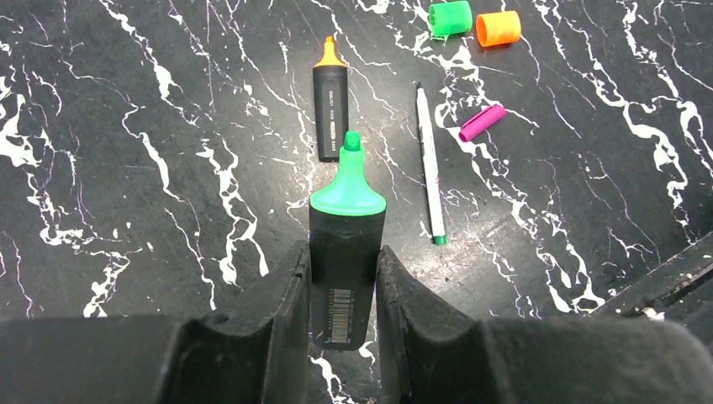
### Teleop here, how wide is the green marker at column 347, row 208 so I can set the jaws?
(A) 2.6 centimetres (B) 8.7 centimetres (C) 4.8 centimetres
A

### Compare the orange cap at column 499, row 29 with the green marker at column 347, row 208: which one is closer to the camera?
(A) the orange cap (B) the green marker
B

